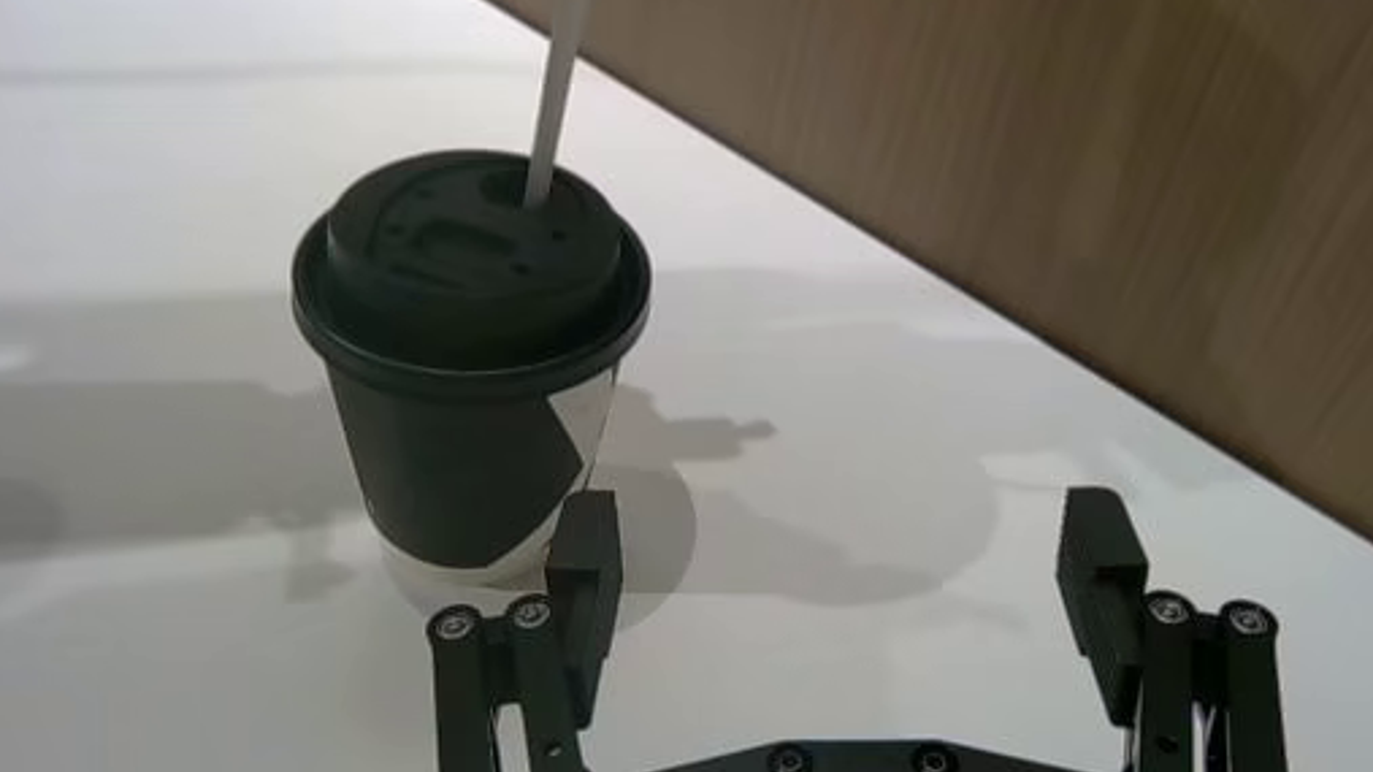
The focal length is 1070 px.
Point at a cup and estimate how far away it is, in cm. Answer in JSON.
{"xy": [472, 320], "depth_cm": 24.5}
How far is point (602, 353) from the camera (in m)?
0.262
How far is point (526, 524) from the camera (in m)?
0.290
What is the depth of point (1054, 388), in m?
0.426
